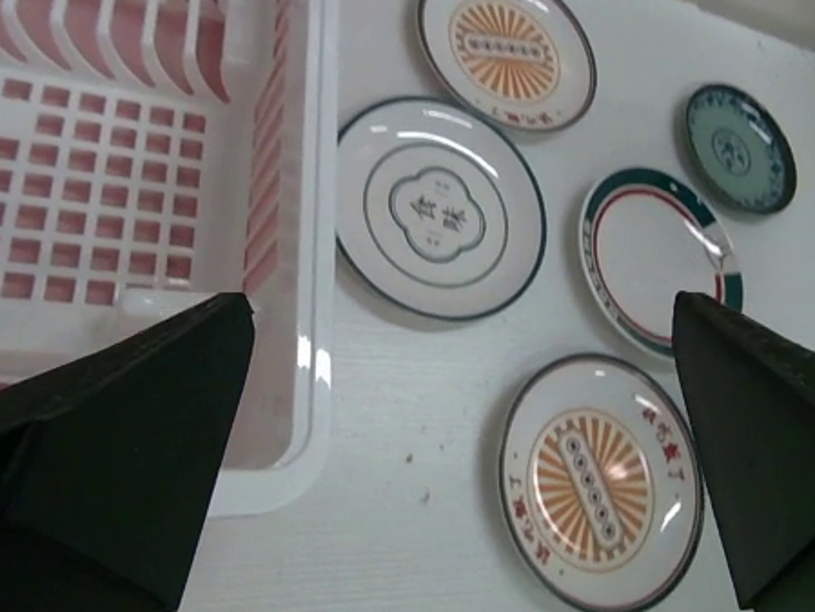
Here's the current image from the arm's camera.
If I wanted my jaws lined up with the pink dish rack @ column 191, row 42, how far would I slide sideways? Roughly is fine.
Left 17 cm
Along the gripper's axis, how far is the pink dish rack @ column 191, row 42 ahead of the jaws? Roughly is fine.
28 cm
